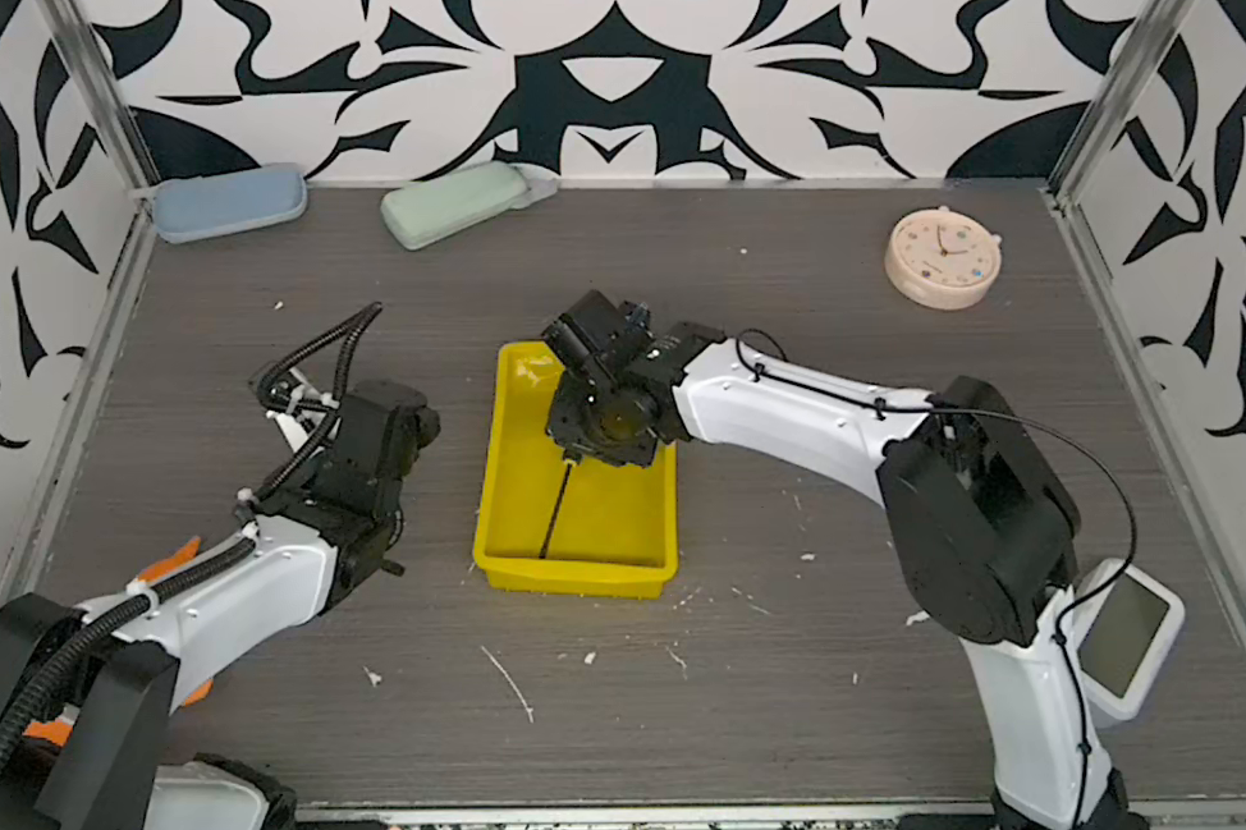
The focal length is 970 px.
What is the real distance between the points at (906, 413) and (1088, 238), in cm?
83.0
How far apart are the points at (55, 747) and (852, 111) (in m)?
1.05
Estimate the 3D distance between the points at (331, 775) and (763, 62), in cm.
86.3
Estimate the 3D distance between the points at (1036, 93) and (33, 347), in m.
1.19
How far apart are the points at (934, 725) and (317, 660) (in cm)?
53.8
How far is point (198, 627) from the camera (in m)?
0.50
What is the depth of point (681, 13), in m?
1.09
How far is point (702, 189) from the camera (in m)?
1.26
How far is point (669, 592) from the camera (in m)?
0.90
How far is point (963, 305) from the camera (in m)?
1.12
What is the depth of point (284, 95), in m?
1.18
